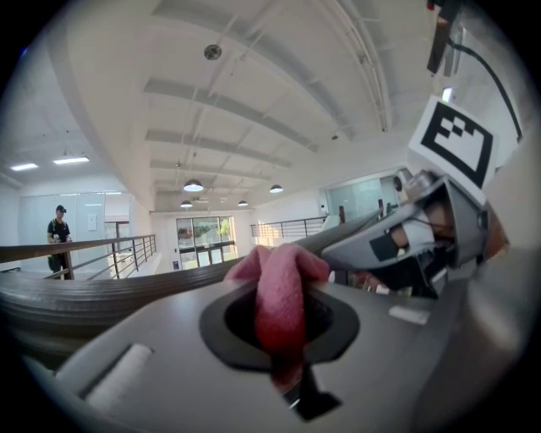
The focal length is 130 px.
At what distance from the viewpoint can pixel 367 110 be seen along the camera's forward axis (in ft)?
8.48

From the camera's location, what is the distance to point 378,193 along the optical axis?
14.398ft

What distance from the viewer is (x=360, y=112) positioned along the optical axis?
270.4 cm

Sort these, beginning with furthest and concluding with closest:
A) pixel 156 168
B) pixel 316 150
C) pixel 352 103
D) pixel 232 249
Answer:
1. pixel 232 249
2. pixel 316 150
3. pixel 156 168
4. pixel 352 103

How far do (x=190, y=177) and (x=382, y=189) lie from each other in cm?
828.3

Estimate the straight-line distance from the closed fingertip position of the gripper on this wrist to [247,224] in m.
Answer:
7.25

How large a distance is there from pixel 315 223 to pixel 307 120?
4.01m

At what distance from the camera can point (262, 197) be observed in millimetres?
7007

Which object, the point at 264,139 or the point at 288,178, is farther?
the point at 288,178

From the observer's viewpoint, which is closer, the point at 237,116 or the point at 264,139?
the point at 237,116

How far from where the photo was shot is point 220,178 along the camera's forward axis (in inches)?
231.80

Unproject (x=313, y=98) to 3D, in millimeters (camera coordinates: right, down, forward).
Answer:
(926, -2547, 2238)

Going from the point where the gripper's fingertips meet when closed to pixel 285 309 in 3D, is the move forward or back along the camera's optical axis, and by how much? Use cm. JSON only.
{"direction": "back", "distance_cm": 3.1}

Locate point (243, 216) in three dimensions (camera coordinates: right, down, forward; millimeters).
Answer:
(-1609, 283, 7110)

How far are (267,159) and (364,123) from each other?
3810mm

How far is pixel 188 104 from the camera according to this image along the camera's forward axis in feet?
6.65

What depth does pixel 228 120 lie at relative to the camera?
286.1 centimetres

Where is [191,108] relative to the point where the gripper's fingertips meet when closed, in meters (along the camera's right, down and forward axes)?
(-1.874, -2.427, 2.053)

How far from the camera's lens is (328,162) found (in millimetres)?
4663

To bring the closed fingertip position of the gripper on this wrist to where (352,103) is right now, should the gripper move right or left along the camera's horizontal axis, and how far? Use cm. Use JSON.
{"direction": "right", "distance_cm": 215.1}

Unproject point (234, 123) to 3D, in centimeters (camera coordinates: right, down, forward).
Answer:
(-102.8, -241.3, 299.9)

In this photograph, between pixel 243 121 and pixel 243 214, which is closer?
pixel 243 121

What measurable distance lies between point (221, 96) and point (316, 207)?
5011mm

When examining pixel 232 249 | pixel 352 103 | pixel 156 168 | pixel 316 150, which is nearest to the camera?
pixel 352 103

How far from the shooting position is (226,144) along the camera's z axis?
383.2 centimetres

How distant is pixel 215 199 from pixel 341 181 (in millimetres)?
6127

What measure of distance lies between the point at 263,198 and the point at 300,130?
407.1 centimetres
